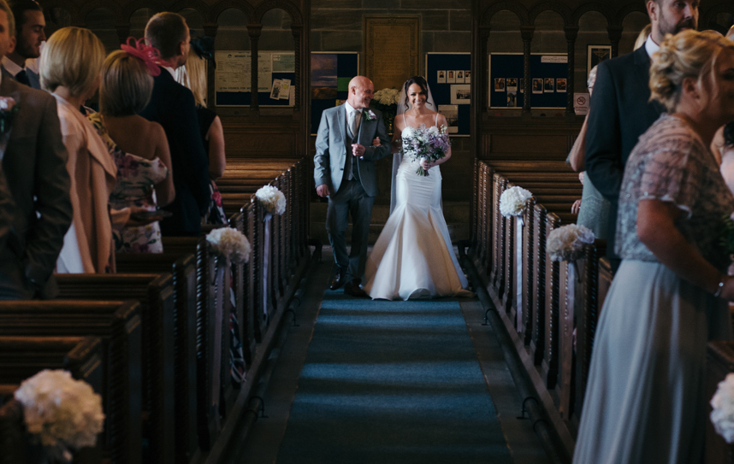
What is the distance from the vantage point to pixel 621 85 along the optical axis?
376 cm

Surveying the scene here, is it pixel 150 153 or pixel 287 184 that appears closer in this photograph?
pixel 150 153

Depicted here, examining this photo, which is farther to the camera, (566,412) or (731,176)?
(566,412)

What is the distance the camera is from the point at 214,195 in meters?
5.49

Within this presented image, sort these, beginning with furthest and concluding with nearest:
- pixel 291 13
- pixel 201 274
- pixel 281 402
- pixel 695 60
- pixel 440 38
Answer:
1. pixel 440 38
2. pixel 291 13
3. pixel 281 402
4. pixel 201 274
5. pixel 695 60

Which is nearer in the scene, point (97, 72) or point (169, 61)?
point (97, 72)

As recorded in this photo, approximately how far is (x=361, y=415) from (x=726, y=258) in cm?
305

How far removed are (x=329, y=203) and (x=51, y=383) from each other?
683cm

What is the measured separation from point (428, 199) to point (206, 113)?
3779 mm

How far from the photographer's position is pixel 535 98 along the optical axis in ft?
44.5

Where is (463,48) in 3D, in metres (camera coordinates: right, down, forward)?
(1.18, -2.25, 14.41)

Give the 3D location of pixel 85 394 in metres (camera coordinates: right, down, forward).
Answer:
(-0.51, 0.29, 2.14)

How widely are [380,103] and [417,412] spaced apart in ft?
15.1

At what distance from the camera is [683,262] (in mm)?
2607

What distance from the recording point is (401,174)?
8835 millimetres

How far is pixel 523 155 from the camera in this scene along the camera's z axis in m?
11.4

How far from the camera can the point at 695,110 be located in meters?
2.66

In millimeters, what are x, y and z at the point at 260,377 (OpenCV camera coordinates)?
(-550, 749, 6103)

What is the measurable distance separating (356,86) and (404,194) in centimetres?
88

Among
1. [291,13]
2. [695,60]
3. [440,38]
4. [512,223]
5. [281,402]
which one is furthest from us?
[440,38]

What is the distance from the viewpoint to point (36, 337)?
2.73 metres

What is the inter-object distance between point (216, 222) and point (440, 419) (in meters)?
1.37

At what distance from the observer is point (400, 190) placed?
8869mm
